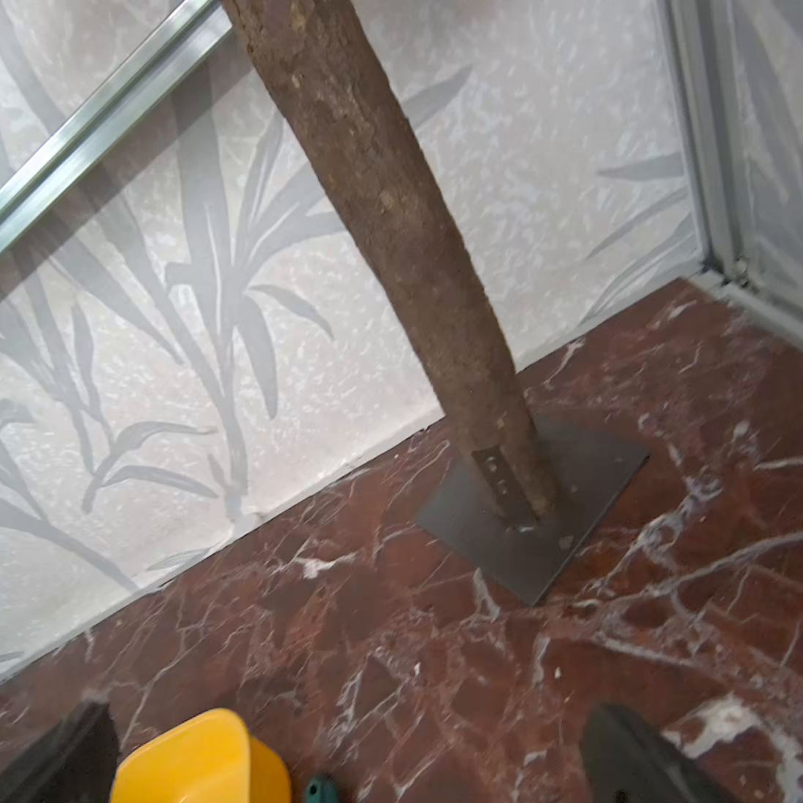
<question>Give me the side offset to the metal base plate located at 537,557, measured from the fingertips. Answer in mm.</question>
<answer>right: 143</answer>
<question>in gripper-cam coordinates, is the box located at 193,796 an up move or a down move?</question>
<answer>down</answer>
<question>is the box located at 193,796 left of the jaws
Write 1 for yes and 0 for no.</question>
<answer>1</answer>
<question>would 400mm of forward travel leave the gripper short of the metal base plate located at 537,557
Write 1 for yes and 0 for no.</question>
<answer>0</answer>
